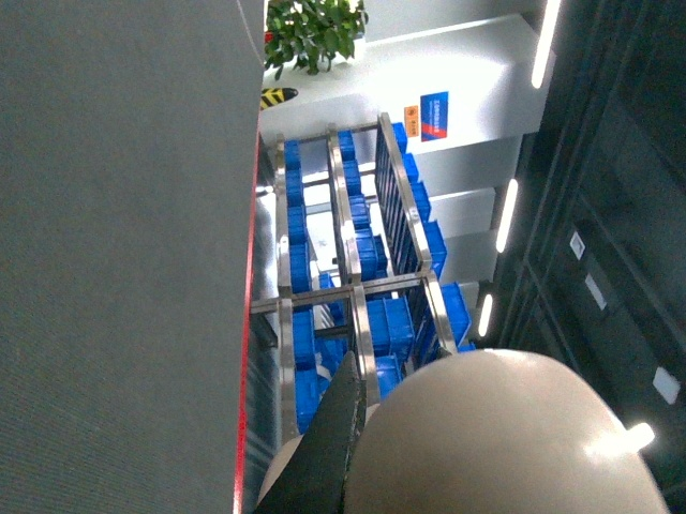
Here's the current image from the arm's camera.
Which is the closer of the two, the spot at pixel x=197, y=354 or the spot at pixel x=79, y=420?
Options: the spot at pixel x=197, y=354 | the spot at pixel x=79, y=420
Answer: the spot at pixel x=79, y=420
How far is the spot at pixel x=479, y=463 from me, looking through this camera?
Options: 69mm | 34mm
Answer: 69mm
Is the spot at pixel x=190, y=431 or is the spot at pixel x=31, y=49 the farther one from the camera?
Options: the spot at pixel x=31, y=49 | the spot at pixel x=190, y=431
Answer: the spot at pixel x=190, y=431
